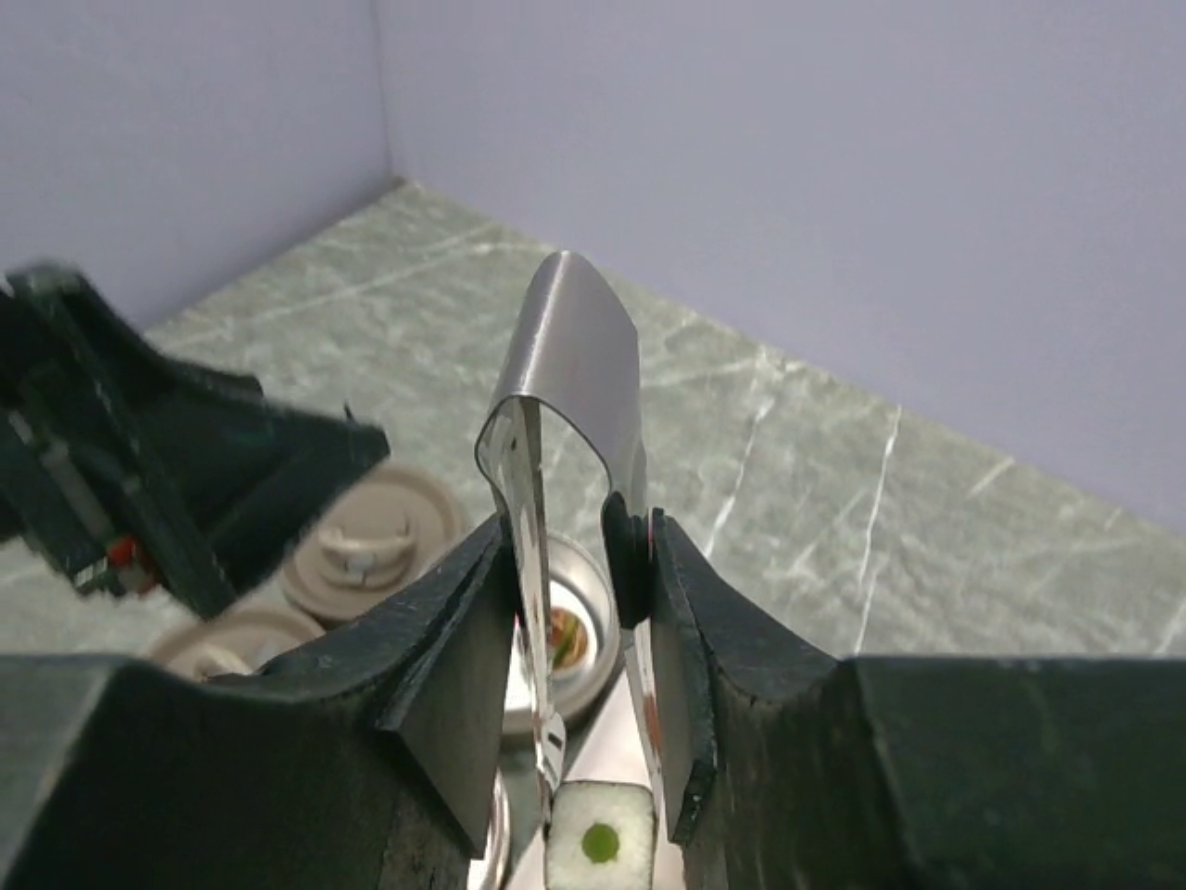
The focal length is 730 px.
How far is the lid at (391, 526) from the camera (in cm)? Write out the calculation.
True size ≈ 11.4 cm
Edges: (306, 611), (438, 480)
Size in the image = √((438 − 306)² + (611 − 480)²) = 186 px
Distance = focal length × true size / size in the image = 730 × 11.4 / 186 = 44.7 cm
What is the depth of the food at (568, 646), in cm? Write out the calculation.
True size ≈ 3.2 cm
Edges: (568, 610), (568, 668)
Size in the image = 668 − 610 = 58 px
Distance = focal length × true size / size in the image = 730 × 3.2 / 58 = 40.3 cm
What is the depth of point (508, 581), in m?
0.12
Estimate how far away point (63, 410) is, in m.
0.18
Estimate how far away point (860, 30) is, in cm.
46.0
